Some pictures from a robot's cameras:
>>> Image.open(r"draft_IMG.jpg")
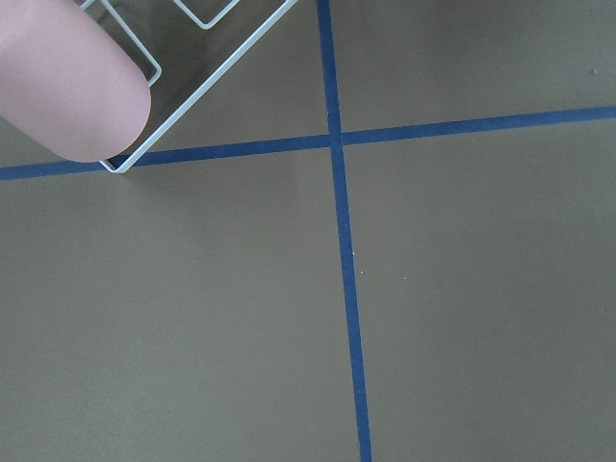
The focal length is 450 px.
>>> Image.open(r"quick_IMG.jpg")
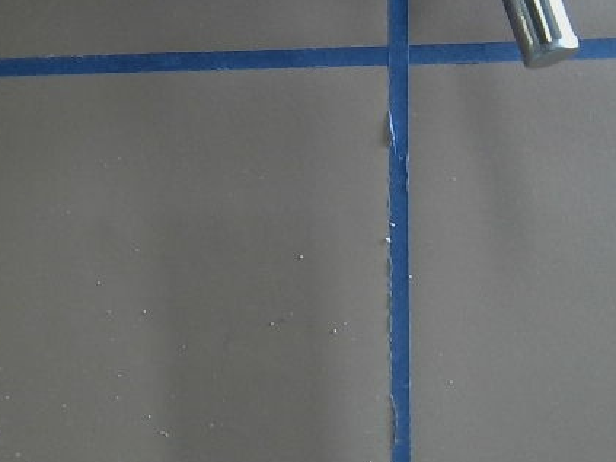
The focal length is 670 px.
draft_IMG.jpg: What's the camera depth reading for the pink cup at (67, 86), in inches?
9.0 inches, roughly.
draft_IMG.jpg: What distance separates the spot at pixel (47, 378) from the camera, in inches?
It's roughly 14.2 inches from the lens.
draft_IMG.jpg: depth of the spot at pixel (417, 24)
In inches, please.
Roughly 13.4 inches.
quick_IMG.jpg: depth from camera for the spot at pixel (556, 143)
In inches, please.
13.1 inches or so.
